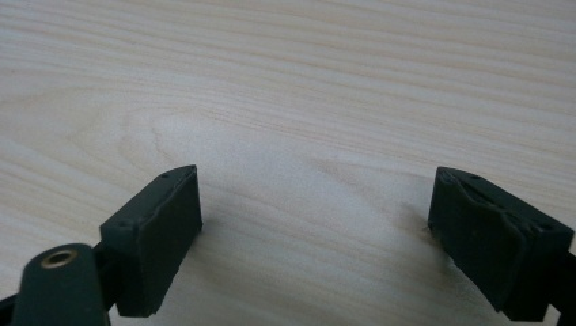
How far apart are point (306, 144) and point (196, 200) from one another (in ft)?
0.171

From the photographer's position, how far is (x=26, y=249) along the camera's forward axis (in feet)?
0.332

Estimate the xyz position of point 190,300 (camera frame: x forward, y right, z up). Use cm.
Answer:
(9.3, -3.1, -4.4)

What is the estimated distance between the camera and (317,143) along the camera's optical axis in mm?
121

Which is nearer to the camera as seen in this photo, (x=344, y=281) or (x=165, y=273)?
(x=165, y=273)

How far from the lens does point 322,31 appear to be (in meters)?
0.153

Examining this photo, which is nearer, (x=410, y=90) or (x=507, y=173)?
(x=507, y=173)

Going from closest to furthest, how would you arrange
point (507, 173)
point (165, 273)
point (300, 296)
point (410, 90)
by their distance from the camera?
point (165, 273) → point (300, 296) → point (507, 173) → point (410, 90)

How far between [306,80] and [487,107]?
8.1 cm

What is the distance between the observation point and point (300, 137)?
0.401 feet

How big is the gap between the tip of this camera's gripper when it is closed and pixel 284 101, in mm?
40

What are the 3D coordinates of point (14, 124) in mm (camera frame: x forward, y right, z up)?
(127, -118, 17)

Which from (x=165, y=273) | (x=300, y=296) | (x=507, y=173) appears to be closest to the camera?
(x=165, y=273)

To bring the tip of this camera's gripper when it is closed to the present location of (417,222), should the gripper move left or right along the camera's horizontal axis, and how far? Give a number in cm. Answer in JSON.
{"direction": "right", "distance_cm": 3.8}

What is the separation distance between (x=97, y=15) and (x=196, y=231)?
5.62 inches

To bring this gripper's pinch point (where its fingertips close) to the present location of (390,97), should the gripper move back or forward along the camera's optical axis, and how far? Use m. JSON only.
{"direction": "forward", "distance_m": 0.020}

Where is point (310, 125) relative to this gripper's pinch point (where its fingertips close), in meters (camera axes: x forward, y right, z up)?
(0.013, 0.001, 0.022)

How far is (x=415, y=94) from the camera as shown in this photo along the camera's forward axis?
0.436 feet

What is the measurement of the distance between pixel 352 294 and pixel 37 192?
121 millimetres

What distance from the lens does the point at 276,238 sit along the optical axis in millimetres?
102

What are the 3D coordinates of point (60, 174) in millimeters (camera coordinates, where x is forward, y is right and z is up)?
(115, -89, -5)

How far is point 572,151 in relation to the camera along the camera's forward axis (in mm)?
118

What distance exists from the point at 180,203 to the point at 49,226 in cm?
6.6

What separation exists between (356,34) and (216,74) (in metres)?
0.074

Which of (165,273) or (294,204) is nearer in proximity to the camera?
(165,273)

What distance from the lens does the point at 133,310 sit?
0.061 m

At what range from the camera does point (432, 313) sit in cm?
9.1
